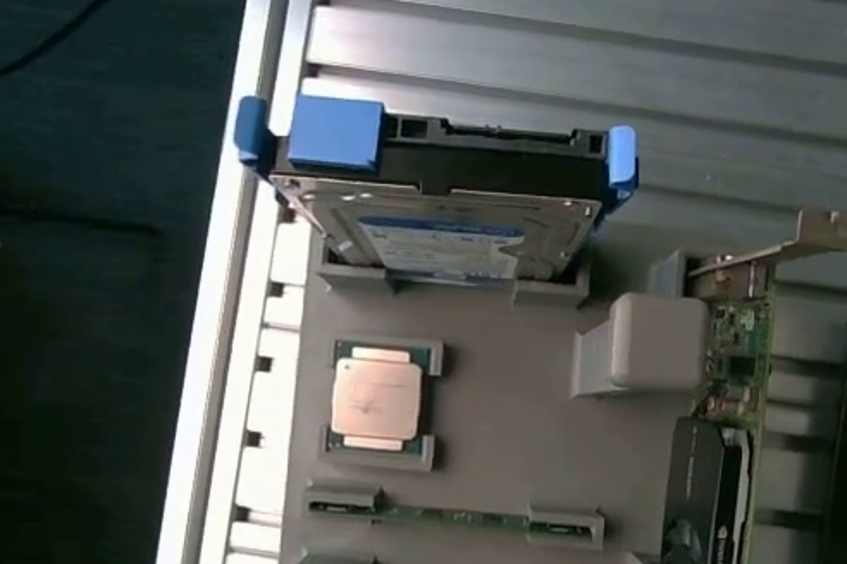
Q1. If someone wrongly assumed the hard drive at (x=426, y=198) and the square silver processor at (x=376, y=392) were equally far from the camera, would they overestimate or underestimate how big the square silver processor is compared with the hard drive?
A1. underestimate

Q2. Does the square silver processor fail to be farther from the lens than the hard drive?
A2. no

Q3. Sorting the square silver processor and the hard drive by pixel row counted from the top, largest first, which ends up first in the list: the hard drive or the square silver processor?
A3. the square silver processor

